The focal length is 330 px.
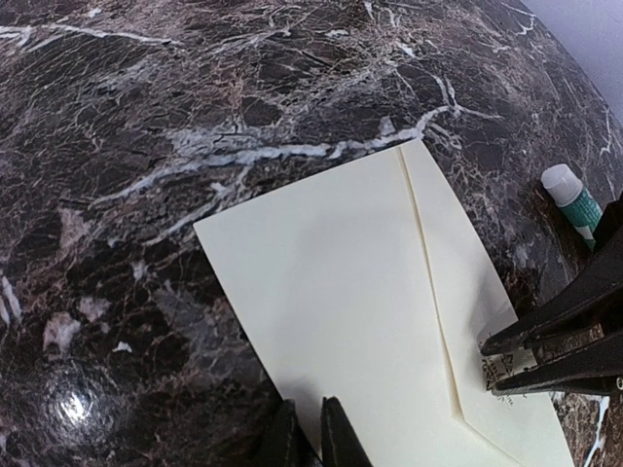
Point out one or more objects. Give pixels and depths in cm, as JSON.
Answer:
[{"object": "white cap", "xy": [561, 182], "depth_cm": 15.9}]

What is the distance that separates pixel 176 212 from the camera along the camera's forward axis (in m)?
0.108

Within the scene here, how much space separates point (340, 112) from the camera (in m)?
0.142

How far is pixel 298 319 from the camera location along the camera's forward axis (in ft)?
0.349

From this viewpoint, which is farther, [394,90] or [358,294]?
[394,90]

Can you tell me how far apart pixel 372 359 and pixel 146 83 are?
141 millimetres

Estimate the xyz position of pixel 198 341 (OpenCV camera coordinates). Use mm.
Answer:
(-32, 33, 96)

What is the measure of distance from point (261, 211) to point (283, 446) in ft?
0.249

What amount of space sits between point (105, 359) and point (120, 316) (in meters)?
0.015

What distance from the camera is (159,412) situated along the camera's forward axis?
8.5cm

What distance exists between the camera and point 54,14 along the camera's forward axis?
0.121 meters

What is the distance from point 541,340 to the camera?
0.097 m

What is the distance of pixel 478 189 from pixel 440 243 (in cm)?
4.6

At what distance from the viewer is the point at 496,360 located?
0.120 metres

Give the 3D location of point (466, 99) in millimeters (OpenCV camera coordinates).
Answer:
(101, -83, 178)

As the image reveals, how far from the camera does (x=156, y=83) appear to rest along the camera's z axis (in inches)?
4.82

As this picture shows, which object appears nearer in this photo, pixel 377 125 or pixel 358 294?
pixel 358 294

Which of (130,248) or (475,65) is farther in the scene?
(475,65)
